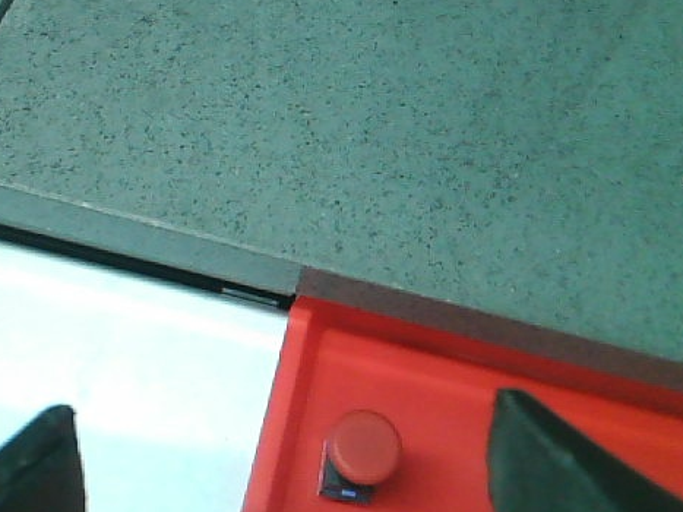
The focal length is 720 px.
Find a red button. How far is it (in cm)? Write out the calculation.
Location: (363, 443)
Edges: (338, 421), (390, 473)
Size in the image = √((390 − 338)² + (473 − 421)²) = 74 px
True size ≈ 3.6 cm
Depth = focal length × true size ÷ size in the image = 720 × 3.6 ÷ 74 = 35.0 cm
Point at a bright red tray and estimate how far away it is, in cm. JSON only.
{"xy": [432, 381], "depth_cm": 47.2}
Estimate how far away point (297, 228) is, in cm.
40.9
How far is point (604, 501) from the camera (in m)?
0.08
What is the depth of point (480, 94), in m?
0.47
